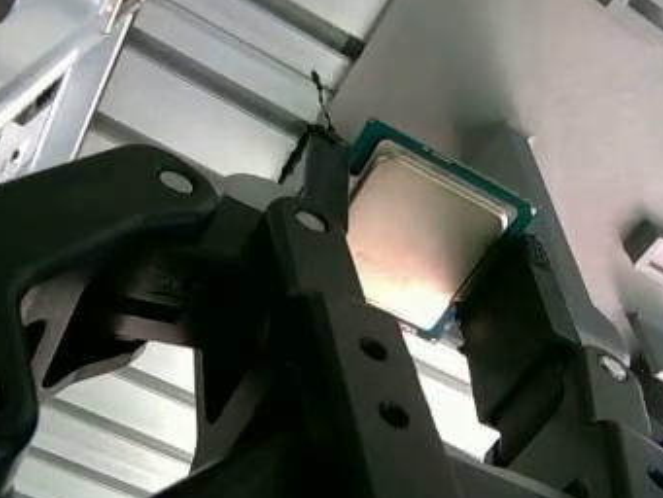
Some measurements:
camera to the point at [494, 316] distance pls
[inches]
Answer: 5.6 in
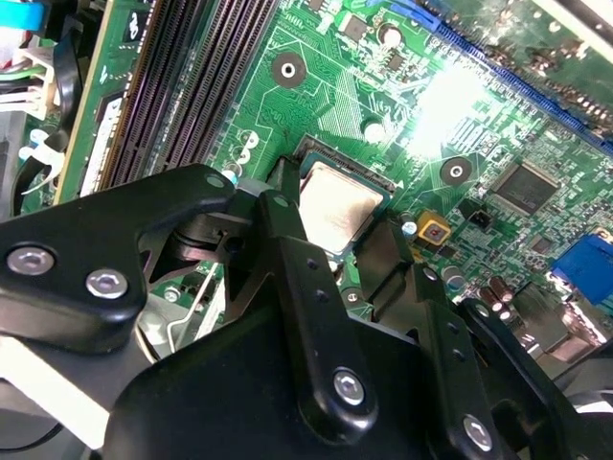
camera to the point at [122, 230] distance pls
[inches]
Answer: 3.0 in
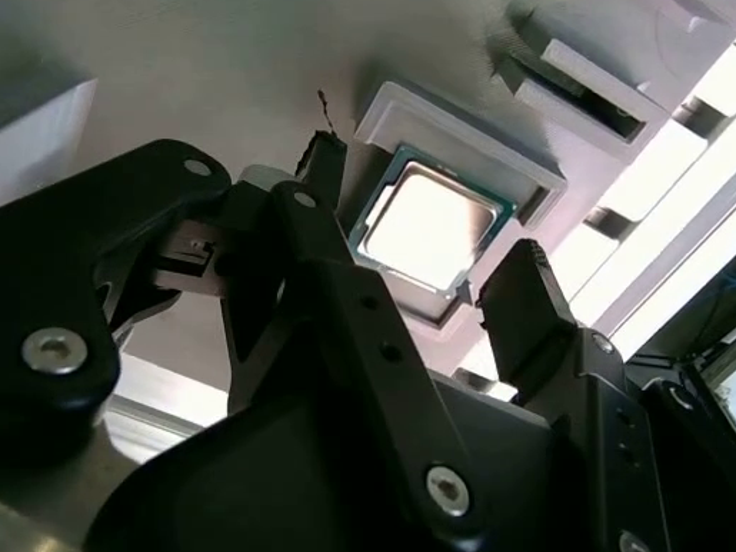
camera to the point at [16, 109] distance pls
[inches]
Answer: 5.1 in
